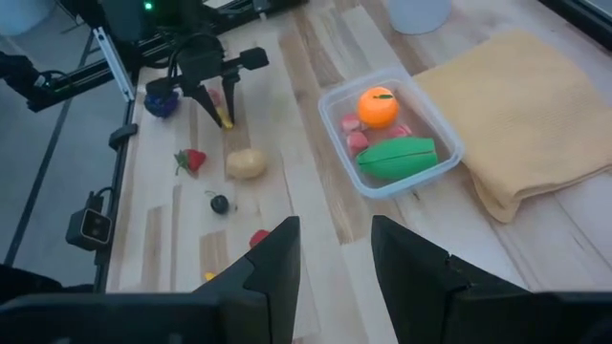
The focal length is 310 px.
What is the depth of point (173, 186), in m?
0.48
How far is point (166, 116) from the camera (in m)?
0.58
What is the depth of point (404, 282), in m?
0.08
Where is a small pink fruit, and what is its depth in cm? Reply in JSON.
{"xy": [358, 143], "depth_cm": 39.6}
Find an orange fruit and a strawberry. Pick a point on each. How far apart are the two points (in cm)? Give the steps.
Orange fruit: pixel (377, 105), depth: about 39.0 cm
Strawberry: pixel (189, 158), depth: about 46.6 cm
Difference in the image plane: about 27.2 cm
Depth difference = 46.6 - 39.0 = 7.6 cm
Total distance = sqrt(difference in the image plane^2 + depth difference^2) = sqrt(27.2^2 + 7.6^2) = 28.2 cm
